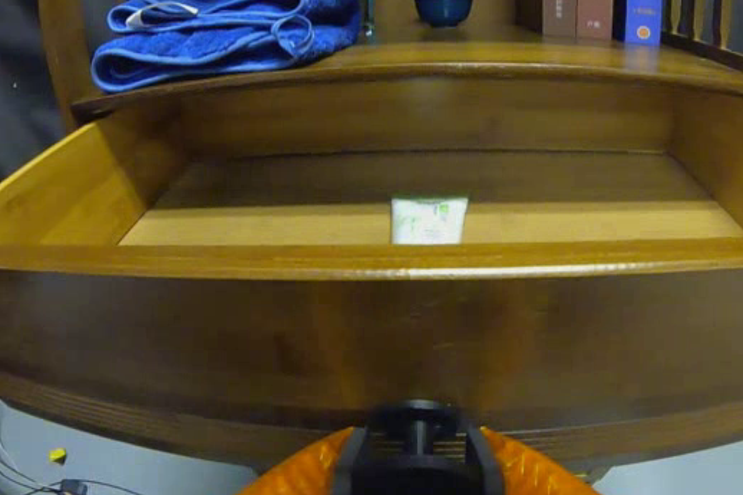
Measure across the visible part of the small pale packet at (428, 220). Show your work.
Physical size ≈ 4.9 cm
Edges: (392, 222), (464, 220)
Size in the image = √((464 − 392)² + (222 − 220)²) = 72 px
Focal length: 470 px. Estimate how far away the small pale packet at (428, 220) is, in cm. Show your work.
Distance from the camera = focal length × physical size ÷ size in the image = 470 × 4.9 ÷ 72 = 32.0 cm
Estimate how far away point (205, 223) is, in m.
0.34
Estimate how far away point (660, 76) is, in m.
0.26
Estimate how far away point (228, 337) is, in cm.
12.5
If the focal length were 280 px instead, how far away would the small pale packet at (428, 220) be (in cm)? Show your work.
Distance from the camera = focal length × physical size ÷ size in the image = 280 × 4.9 ÷ 72 = 19.1 cm
